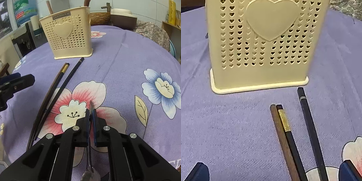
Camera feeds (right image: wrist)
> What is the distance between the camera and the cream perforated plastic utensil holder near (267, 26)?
20.9 cm
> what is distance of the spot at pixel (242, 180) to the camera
16.4 cm
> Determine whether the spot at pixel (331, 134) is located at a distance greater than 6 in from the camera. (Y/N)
Y
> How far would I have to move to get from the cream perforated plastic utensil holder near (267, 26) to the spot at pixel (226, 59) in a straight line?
5.9 cm
